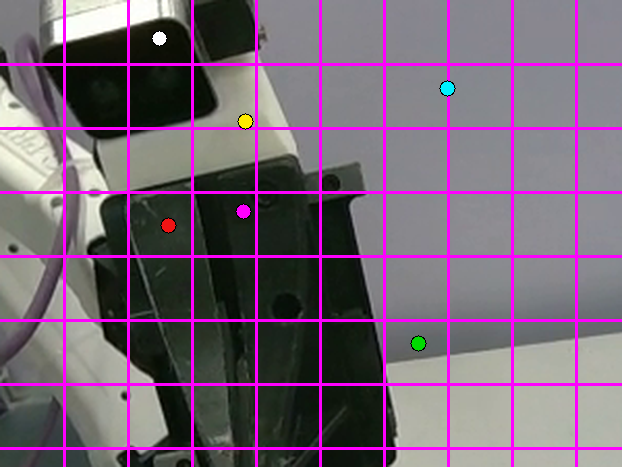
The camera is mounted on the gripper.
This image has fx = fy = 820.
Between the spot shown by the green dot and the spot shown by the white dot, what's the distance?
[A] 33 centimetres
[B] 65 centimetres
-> [B] 65 centimetres
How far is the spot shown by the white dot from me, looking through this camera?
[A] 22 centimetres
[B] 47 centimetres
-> [A] 22 centimetres
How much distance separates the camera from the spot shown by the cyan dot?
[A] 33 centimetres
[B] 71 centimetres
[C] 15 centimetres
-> [B] 71 centimetres
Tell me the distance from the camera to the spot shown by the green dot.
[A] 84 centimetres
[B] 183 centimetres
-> [A] 84 centimetres
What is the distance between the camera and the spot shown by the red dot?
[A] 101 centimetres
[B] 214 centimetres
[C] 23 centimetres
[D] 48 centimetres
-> [C] 23 centimetres
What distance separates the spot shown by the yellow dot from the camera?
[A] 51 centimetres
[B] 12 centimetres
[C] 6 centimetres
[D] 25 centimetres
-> [D] 25 centimetres
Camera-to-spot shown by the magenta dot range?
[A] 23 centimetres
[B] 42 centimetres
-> [A] 23 centimetres
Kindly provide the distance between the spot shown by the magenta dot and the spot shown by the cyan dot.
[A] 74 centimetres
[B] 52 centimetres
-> [B] 52 centimetres
